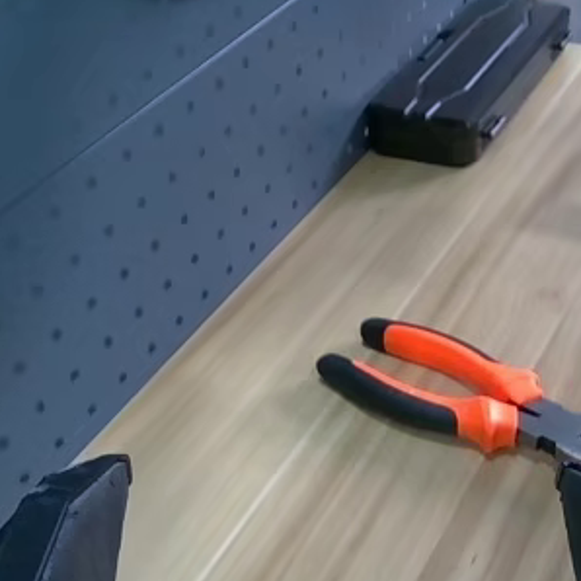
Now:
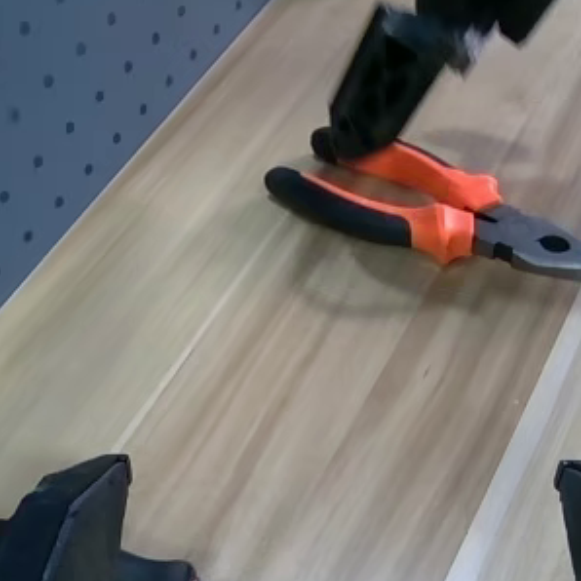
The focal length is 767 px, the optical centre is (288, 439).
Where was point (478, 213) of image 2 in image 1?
[521, 406]
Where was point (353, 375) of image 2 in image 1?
[401, 559]
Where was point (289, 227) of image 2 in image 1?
[338, 411]
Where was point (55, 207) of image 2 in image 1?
[119, 382]
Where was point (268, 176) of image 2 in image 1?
[319, 361]
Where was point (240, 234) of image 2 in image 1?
[292, 415]
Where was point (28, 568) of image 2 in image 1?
on the gripper
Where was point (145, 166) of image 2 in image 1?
[203, 346]
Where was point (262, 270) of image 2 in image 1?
[313, 450]
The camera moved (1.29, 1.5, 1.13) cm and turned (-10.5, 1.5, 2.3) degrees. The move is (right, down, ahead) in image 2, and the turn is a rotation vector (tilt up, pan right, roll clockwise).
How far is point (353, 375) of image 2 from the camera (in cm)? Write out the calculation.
Same point in image 1: (401, 559)
Lens distortion: small
Corrected for the turn = (401, 559) rotated by (10.5, -1.5, -2.3) degrees = (381, 413)
Disparity in y = 413 - 375 = 38 px
Pixels from centre = 413 - 439 = -26 px
Depth = (focal length * move down - pixels from centre * move ahead) / disparity = (767 * 1.5 - (-26) * 1.13) / 38 = (1150.5 - (-29.38)) / 38 = 1179.88 / 38 = 31.0 cm
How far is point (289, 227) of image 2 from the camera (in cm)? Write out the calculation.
Same point in image 1: (338, 411)
Lens distortion: small
Corrected for the turn = (338, 411) rotated by (10.5, -1.5, -2.3) degrees = (315, 266)
Disparity in y = 266 - 227 = 39 px
Pixels from centre = 266 - 439 = -173 px
Depth = (focal length * move down - pixels from centre * move ahead) / disparity = (767 * 1.5 - (-173) * 1.13) / 39 = (1150.5 - (-195.49)) / 39 = 1345.99 / 39 = 34.5 cm
